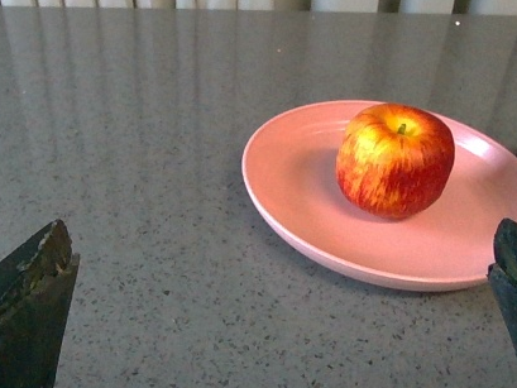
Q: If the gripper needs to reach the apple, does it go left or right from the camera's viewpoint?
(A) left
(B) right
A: (B) right
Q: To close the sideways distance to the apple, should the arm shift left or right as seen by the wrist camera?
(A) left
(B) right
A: (B) right
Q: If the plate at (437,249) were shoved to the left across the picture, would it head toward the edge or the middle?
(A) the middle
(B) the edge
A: (A) the middle
